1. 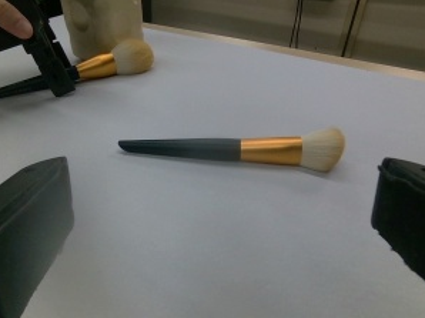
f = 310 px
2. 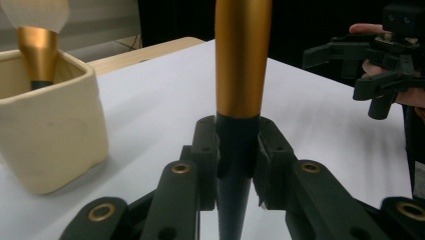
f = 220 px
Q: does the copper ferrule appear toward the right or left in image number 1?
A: right
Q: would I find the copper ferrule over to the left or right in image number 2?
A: left
